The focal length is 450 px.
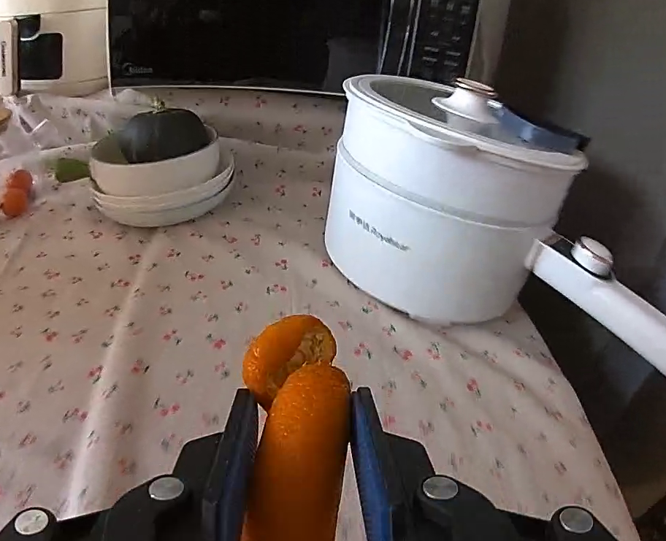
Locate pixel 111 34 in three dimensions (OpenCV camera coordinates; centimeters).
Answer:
(-26.1, -29.0, 44.2)

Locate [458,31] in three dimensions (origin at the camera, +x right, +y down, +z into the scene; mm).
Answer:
(152, -284, 466)

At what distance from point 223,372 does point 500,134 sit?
0.953ft

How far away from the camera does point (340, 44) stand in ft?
1.608

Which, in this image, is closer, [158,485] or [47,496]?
[158,485]

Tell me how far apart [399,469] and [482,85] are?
14.99 inches

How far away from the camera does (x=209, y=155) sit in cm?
45.4

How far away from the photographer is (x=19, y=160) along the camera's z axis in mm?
510

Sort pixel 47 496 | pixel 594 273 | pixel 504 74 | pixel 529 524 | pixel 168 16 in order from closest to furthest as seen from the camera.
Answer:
pixel 529 524
pixel 47 496
pixel 594 273
pixel 168 16
pixel 504 74

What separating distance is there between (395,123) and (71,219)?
373mm

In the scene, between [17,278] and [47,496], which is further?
[17,278]

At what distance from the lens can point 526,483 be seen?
0.272 m

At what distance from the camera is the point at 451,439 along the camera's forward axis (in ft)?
0.983

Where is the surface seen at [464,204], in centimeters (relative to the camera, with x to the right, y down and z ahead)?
(9.9, -5.0, 32.6)

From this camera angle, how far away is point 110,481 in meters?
0.221

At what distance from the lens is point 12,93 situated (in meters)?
0.484

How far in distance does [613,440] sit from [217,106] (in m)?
0.654

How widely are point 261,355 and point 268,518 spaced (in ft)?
0.152

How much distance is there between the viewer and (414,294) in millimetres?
380

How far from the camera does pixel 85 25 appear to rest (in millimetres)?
508

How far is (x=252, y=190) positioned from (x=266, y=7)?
0.228 metres

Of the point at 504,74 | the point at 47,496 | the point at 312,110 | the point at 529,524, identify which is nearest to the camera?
the point at 529,524
